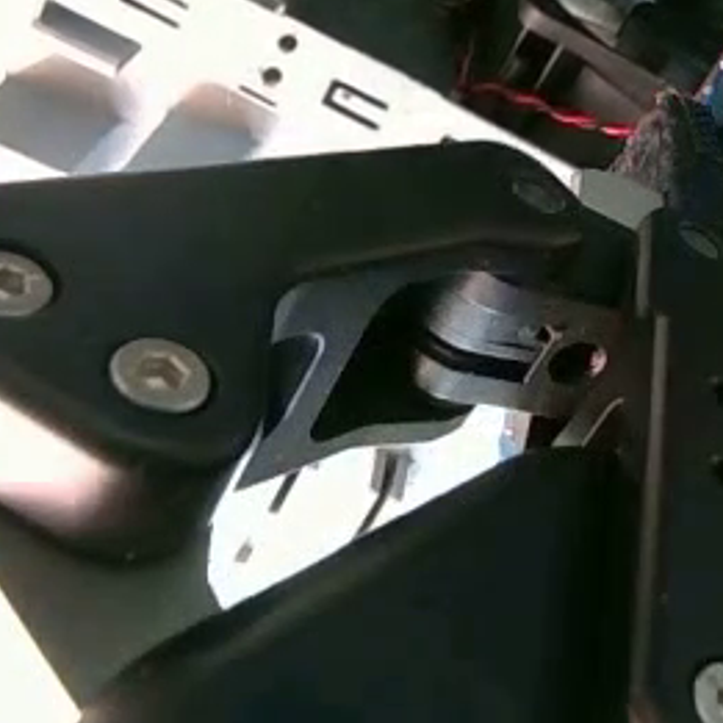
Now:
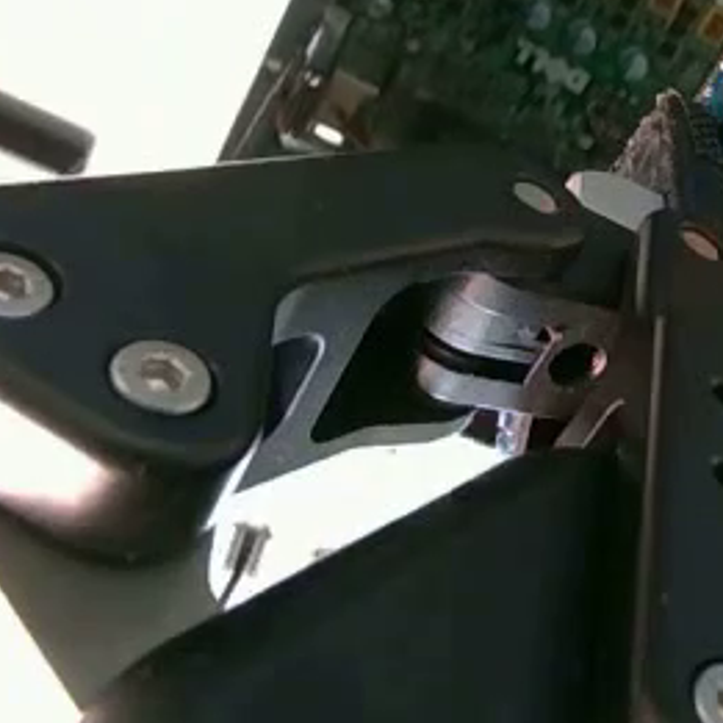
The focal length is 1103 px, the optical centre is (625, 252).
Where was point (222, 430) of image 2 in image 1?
on the gripper
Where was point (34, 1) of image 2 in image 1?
out of view
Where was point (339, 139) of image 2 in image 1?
out of view
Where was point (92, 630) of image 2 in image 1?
on the gripper
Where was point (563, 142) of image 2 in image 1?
out of view
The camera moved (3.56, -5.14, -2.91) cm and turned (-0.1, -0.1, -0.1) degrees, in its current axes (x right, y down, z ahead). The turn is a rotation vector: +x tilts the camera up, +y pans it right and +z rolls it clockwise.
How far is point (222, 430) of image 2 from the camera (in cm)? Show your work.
Same point in image 1: it moves with the camera, so can't triangulate
Estimated depth ~ 7.5 cm
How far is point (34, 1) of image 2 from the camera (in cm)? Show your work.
Same point in image 1: out of view, so can't triangulate
Estimated depth ~ 20.0 cm
